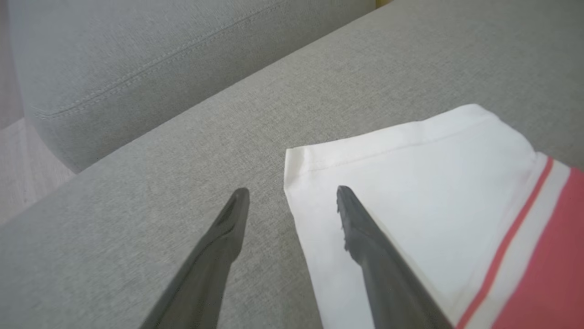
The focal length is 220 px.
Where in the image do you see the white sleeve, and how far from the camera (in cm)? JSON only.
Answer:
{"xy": [410, 182], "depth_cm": 12.7}

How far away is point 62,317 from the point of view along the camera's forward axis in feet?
0.374

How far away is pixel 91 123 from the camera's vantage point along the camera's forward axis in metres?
0.249

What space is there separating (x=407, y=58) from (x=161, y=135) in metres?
0.208

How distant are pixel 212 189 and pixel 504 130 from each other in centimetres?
18.7

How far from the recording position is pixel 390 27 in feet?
0.666

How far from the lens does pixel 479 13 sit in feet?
0.648

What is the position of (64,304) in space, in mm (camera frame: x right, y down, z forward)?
(-128, 73, 117)

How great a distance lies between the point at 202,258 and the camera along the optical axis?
6.8 centimetres

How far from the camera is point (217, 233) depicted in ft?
0.255

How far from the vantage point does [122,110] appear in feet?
0.841

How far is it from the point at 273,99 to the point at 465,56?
0.155 meters

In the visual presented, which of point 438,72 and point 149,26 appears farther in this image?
point 149,26

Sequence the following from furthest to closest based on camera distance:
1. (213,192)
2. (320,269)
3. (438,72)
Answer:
(438,72) → (213,192) → (320,269)

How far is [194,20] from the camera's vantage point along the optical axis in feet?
0.868

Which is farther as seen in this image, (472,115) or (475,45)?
(475,45)

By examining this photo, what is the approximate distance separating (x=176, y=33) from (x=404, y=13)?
0.828 feet

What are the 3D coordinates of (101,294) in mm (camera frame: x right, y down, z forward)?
(-105, 66, 117)
